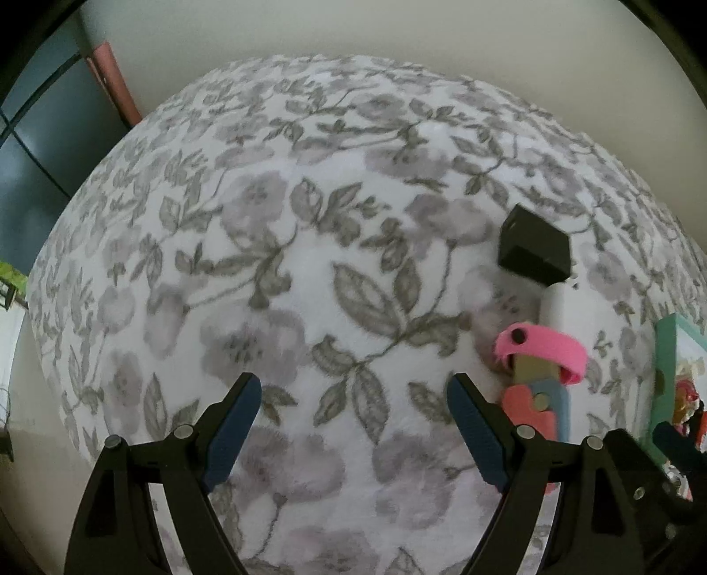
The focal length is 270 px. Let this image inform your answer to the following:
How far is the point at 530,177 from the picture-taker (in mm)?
199

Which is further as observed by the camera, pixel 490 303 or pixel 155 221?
pixel 155 221

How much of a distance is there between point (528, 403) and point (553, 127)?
0.377 metres

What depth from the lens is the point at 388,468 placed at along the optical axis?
130 millimetres

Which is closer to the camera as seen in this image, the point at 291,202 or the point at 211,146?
the point at 291,202

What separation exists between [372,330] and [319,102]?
0.287 metres

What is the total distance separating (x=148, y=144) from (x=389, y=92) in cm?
37.5

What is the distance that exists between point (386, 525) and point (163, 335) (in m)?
0.197

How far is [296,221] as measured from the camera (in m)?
0.191

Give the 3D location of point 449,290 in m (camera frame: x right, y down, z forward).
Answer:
(0.062, -0.009, 0.166)

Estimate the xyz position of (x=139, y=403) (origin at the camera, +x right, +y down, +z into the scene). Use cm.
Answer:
(-16.0, 7.4, 14.7)

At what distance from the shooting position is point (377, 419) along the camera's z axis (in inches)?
5.55

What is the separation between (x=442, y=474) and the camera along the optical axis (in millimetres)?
126

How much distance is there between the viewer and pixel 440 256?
0.573 ft

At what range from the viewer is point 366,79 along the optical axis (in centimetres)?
28.5

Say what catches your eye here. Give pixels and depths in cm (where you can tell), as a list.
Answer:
- teal-rimmed tray [662, 367]
- floral bedspread [309, 274]: 17.5 cm
- white block [557, 305]: 13.3 cm
- pink strip [117, 84]
- pink band [541, 350]
- black box [534, 248]: 14.3 cm

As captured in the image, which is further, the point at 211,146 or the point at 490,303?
the point at 211,146

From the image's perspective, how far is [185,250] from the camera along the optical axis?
192mm
